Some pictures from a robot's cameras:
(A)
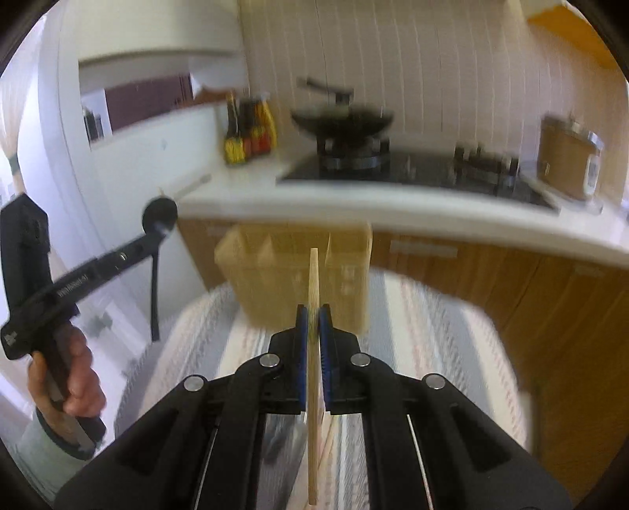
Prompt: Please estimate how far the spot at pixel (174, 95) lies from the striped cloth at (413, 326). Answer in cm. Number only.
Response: 152.7

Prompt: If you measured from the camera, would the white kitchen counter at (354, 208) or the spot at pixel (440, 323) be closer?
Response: spot at pixel (440, 323)

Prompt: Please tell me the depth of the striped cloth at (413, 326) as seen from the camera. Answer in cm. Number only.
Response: 32.8

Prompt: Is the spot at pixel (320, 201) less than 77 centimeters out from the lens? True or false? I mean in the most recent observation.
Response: True.

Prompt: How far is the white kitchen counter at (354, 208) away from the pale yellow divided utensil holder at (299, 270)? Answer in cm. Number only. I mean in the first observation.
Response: 23.4

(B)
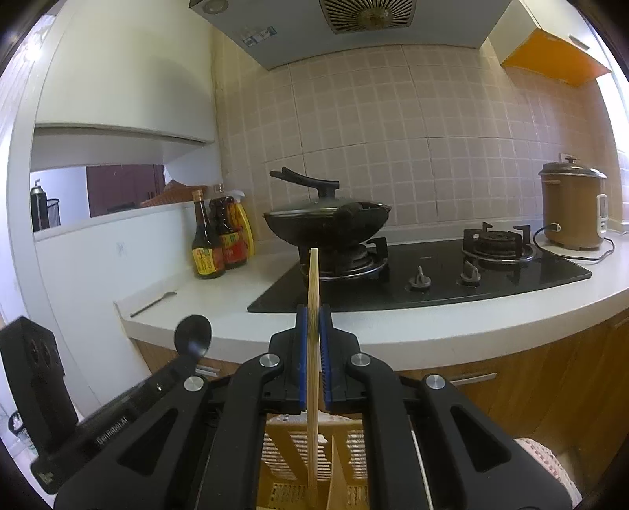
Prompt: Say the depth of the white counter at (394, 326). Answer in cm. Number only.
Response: 31.3

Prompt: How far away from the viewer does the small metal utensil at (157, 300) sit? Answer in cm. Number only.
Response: 54.4

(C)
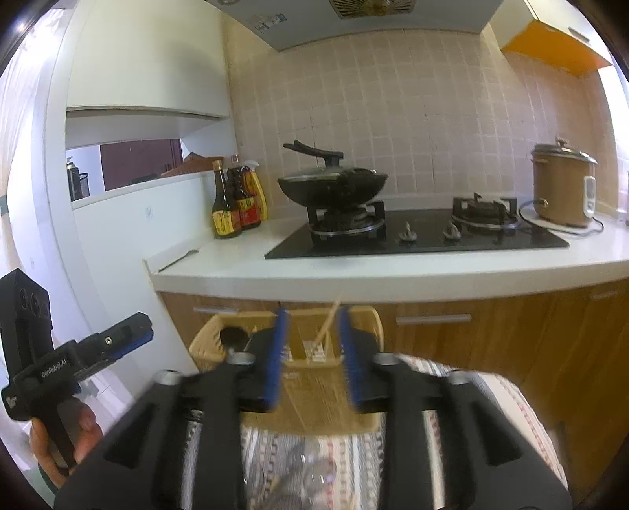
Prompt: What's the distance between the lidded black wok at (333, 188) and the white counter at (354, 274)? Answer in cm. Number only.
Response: 23.4

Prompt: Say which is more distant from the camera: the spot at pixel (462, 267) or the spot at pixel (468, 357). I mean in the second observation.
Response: spot at pixel (462, 267)

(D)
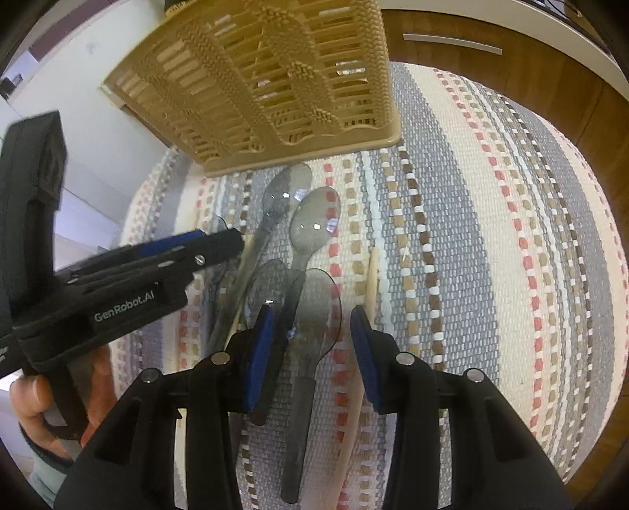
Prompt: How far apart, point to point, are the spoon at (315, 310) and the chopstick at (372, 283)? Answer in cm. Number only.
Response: 3.8

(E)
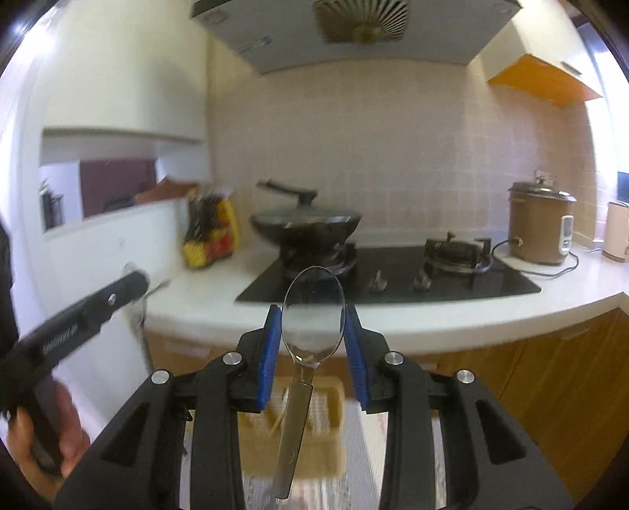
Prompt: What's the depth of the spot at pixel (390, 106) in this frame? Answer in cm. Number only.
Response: 76.6

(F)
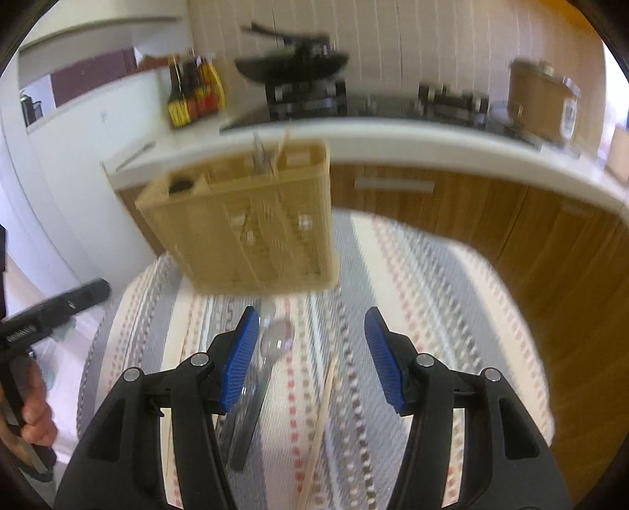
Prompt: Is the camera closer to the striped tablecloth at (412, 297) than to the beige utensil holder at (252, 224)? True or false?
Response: False.

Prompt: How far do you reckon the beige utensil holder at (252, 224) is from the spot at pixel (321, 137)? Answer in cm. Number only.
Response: 23.2

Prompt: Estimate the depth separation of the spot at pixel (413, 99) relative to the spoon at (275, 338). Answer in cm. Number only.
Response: 34.5

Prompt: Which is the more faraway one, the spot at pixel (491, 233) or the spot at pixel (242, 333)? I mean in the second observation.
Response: spot at pixel (491, 233)

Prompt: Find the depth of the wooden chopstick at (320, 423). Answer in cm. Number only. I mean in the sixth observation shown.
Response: 17.2

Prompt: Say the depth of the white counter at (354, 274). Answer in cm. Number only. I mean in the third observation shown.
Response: 39.9

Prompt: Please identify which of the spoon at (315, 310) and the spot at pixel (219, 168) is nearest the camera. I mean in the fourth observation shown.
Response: spoon at (315, 310)

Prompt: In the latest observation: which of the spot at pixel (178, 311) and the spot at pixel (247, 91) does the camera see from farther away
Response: spot at pixel (247, 91)

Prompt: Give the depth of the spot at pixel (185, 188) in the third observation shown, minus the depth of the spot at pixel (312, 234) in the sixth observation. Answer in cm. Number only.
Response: 50.2

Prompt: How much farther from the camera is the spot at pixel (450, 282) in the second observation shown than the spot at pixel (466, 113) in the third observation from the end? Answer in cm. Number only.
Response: 24.9

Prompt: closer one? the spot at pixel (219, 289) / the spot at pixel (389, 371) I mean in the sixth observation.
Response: spot at pixel (389, 371)

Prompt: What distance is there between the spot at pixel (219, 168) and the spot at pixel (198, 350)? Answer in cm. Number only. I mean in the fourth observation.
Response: 15.9

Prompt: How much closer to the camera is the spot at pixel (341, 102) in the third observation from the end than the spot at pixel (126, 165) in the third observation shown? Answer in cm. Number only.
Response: 105.1

